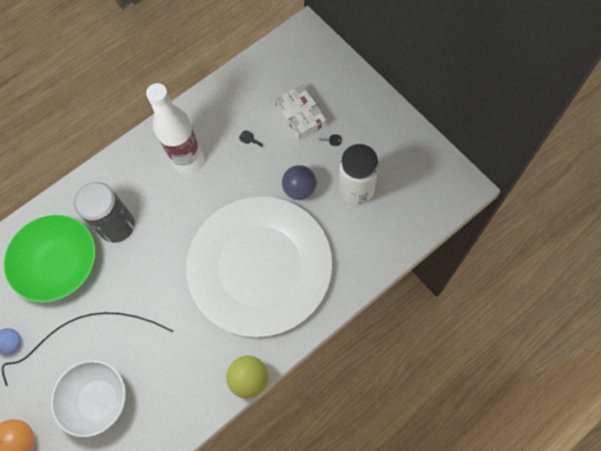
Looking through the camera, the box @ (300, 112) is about 116.3 cm away.
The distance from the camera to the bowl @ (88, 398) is 102.1 cm.
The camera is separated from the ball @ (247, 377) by 96.1 cm.
